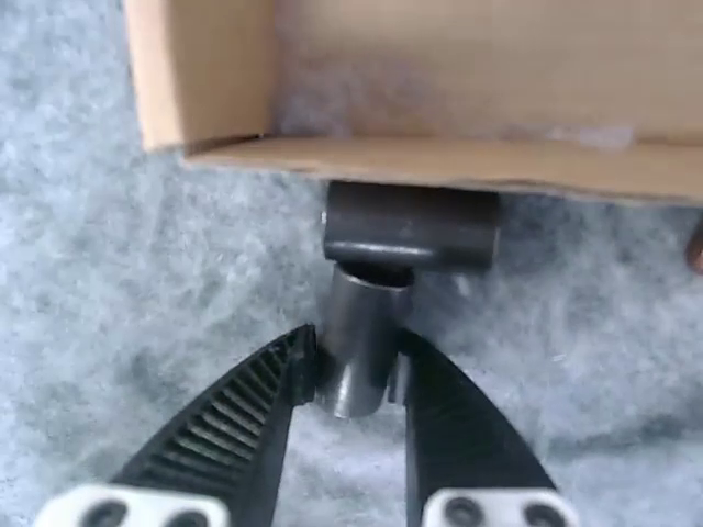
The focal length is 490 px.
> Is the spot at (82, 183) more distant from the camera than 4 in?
yes
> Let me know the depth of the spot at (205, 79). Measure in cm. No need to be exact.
8 cm
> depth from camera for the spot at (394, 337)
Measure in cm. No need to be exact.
11 cm
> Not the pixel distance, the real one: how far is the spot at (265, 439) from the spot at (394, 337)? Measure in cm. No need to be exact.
4 cm
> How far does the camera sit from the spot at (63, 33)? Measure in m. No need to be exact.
0.12 m
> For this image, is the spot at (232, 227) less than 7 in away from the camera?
yes
